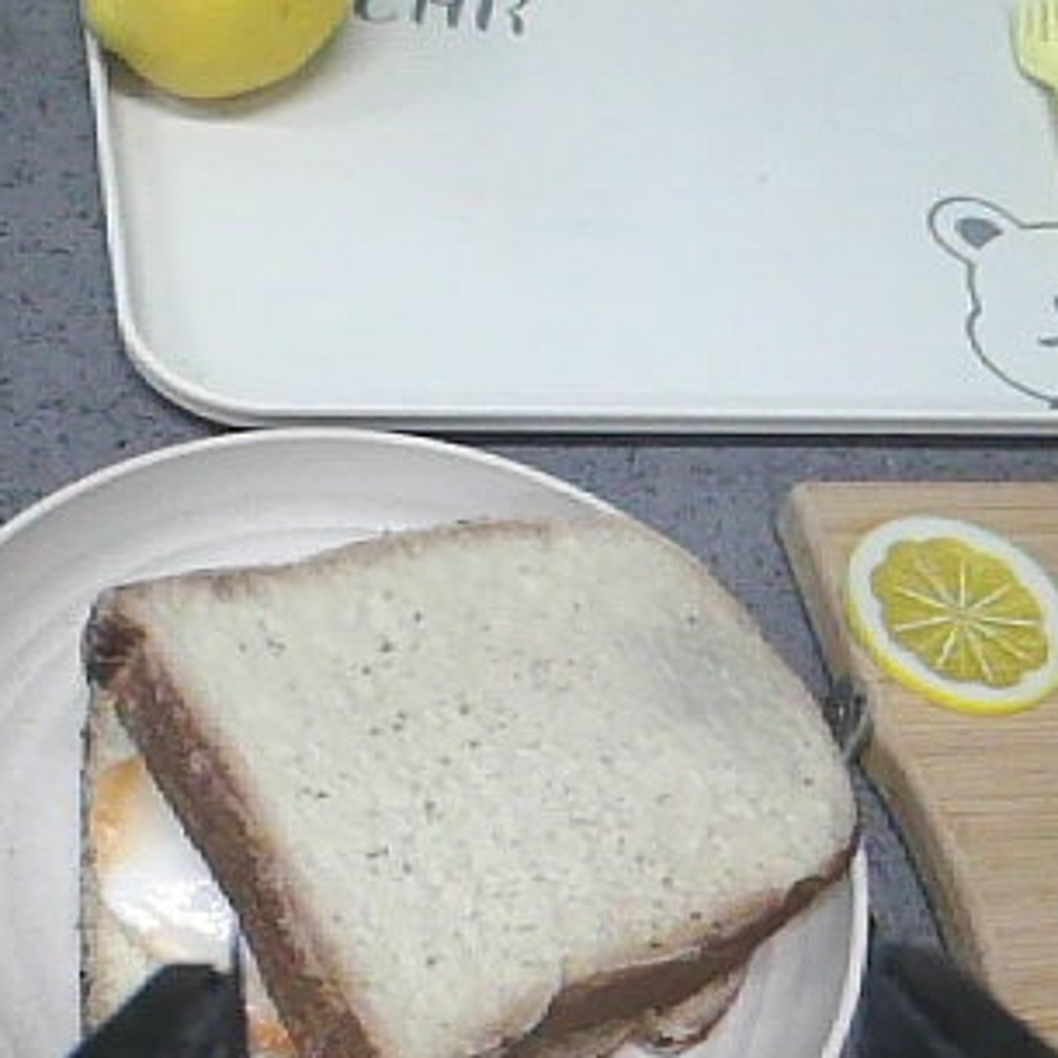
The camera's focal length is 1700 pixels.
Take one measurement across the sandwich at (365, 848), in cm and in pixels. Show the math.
Actual span ~ 15.4 cm
Opposite edges: (82, 902), (839, 758)
Apparent span = sqrt((839 - 82)**2 + (902 - 758)**2) = 771 px
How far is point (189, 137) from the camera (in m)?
0.48
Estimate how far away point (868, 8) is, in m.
0.61
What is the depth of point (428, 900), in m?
0.29
